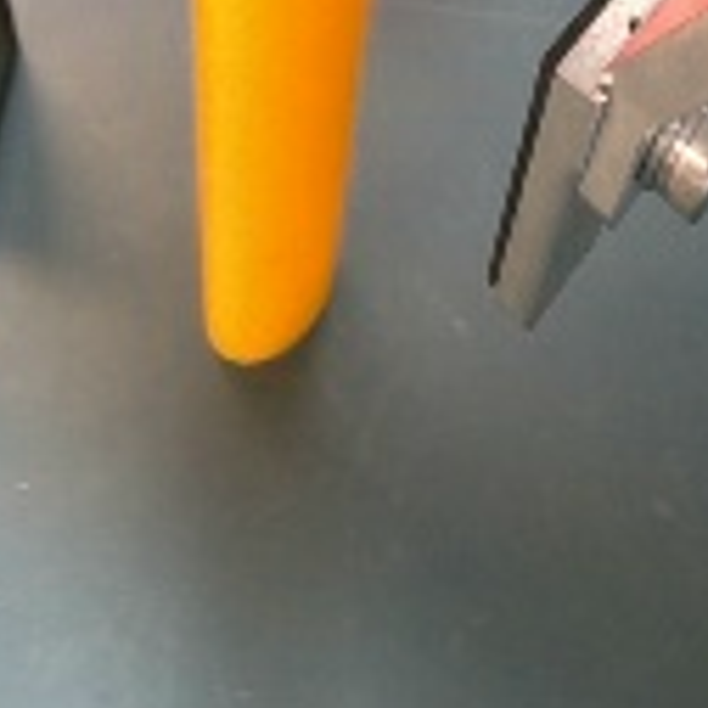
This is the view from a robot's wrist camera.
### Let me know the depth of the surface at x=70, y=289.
20.2 cm.

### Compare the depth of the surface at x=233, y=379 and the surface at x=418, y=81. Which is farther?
The surface at x=418, y=81.

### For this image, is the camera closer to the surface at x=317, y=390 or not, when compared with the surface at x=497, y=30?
Yes.

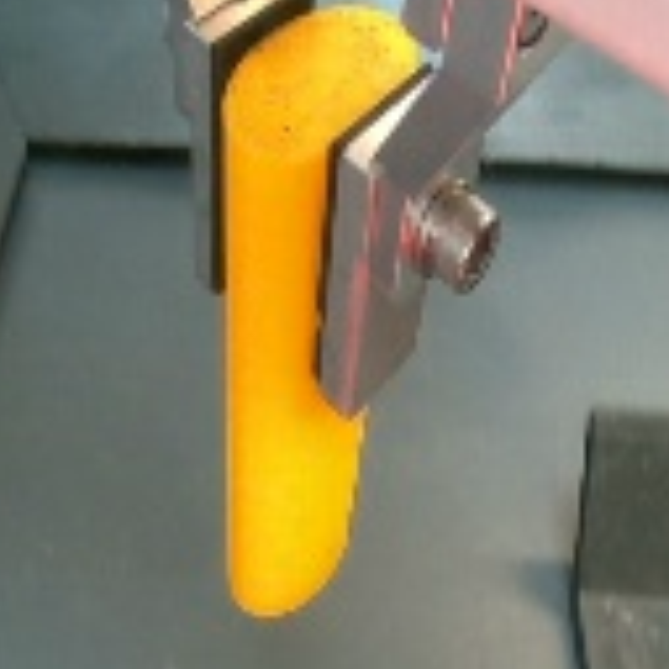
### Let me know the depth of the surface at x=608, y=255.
33.6 cm.

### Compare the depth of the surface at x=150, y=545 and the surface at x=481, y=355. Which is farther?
The surface at x=481, y=355.

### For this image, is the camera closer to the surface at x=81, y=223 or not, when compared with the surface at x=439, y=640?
No.

